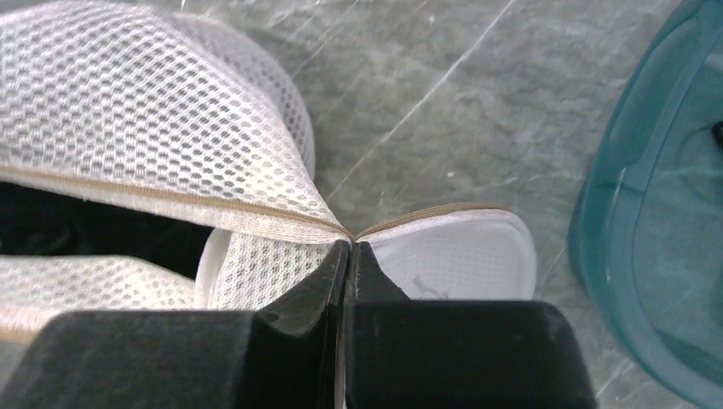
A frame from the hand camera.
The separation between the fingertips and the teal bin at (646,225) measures 23 cm.
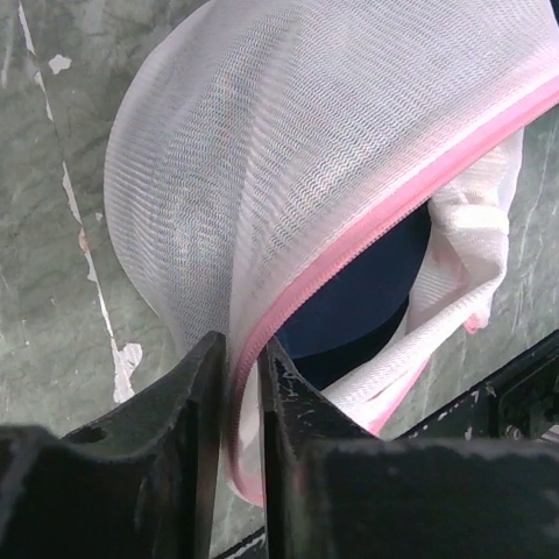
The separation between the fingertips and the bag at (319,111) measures 7 cm.
